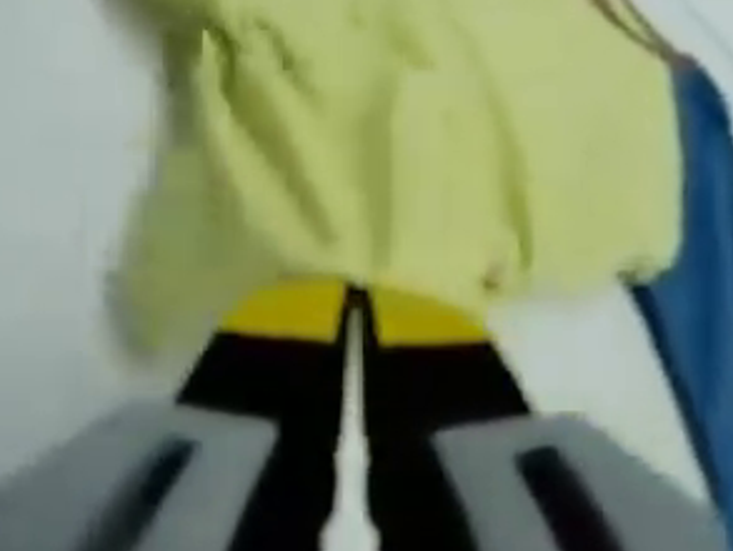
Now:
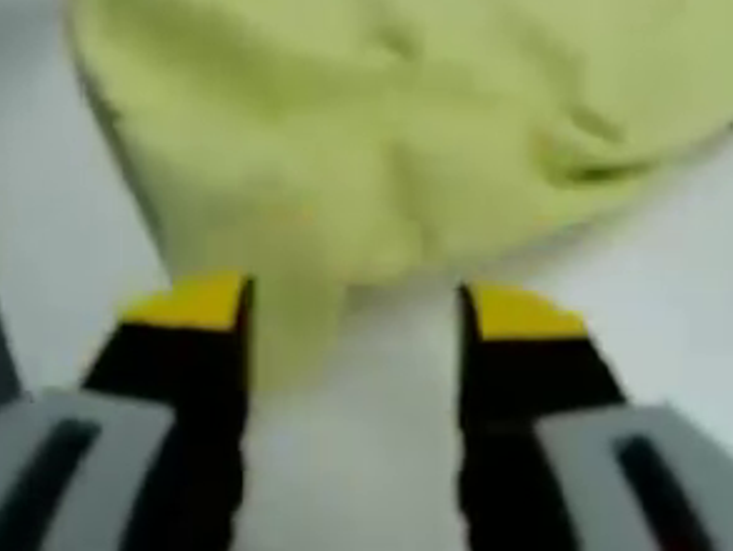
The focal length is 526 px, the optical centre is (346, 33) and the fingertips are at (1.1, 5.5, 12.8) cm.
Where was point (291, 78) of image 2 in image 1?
[278, 67]
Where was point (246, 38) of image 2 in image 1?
[248, 8]
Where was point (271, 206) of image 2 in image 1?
[217, 172]
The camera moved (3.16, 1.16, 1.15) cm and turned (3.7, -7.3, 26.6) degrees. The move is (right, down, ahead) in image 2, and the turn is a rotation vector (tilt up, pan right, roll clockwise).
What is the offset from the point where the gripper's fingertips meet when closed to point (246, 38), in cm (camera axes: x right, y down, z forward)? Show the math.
Match in image 1: (248, 8)
Lens distortion: small
Without the rotation = (248, 8) rotated by (-3.7, 7.3, -26.6) degrees = (321, 72)
Parallax in x = 321 - 246 = 75 px
Pixels from centre = 321 - 346 = -25 px
Depth = (focal length * move right - pixels from centre * move ahead) / parallax = (526 * 3.16 - (-25) * 1.15) / 75 = (1662.16 - (-28.75)) / 75 = 1690.91 / 75 = 22.5 cm
Right of the camera = (x - centre x) * depth / focal length = (246 - 346) * 22.5 / 526 = -4.3 cm
Down from the camera = (y - centre y) * depth / focal length = (38 - 33) * 22.5 / 526 = 0.2 cm
Offset = (right, down, depth) - fingertips = (-4.3, 0.2, 22.5) - (1.1, 5.5, 12.8) = (-5.4, -5.3, 9.7) cm
Between the fingers? no
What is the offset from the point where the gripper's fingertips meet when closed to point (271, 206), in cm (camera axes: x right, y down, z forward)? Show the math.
Match in image 1: (217, 172)
Lens distortion: small
Without the rotation = (217, 172) rotated by (-3.7, 7.3, -26.6) degrees = (365, 234)
Parallax in x = 365 - 271 = 94 px
Pixels from centre = 365 - 346 = 19 px
Depth = (focal length * move right - pixels from centre * move ahead) / parallax = (526 * 3.16 - 19 * 1.15) / 94 = (1662.16 - 21.85) / 94 = 1640.31 / 94 = 17.5 cm
Right of the camera ~ -2.6 cm
Down from the camera ~ 6.0 cm
Offset = (right, down, depth) - fingertips = (-2.6, 6.0, 17.5) - (1.1, 5.5, 12.8) = (-3.7, 0.5, 4.7) cm
Between the fingers? no
